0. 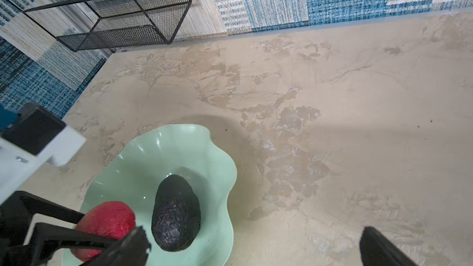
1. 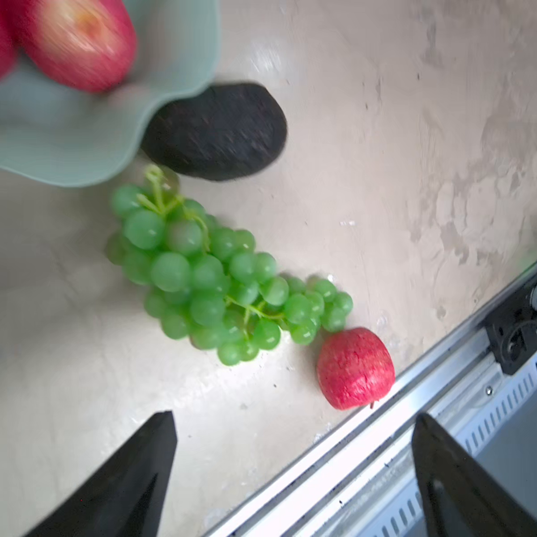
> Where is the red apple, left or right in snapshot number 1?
right
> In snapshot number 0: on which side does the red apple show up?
left
